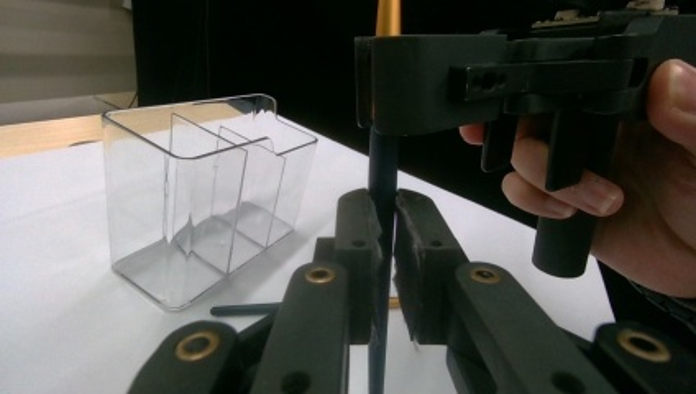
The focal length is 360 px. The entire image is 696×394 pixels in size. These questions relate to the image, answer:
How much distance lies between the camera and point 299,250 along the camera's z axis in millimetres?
289

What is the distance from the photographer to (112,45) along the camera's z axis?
1.443 metres

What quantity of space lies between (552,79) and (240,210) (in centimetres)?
17.8

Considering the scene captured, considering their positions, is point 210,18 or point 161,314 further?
point 210,18

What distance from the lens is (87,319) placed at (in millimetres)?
190

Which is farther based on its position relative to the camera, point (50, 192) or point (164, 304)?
point (50, 192)

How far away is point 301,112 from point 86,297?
1.000m

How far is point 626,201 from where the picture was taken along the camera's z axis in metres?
0.164

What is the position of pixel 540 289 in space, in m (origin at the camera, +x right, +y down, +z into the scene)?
(0.181, 0.087, 0.333)

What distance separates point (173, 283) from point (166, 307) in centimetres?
1.9

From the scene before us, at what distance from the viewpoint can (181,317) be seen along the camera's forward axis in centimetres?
20.6

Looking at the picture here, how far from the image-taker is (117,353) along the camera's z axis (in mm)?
178

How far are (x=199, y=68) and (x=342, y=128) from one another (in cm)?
65.8

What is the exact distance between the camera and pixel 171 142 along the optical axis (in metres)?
0.220

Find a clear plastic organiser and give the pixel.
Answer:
(206, 192)

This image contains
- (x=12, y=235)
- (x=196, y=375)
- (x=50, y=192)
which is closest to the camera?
(x=196, y=375)

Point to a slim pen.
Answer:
(381, 176)

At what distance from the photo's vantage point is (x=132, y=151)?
0.173m

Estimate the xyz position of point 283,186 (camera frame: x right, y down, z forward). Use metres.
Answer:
(-0.046, -0.008, 0.251)
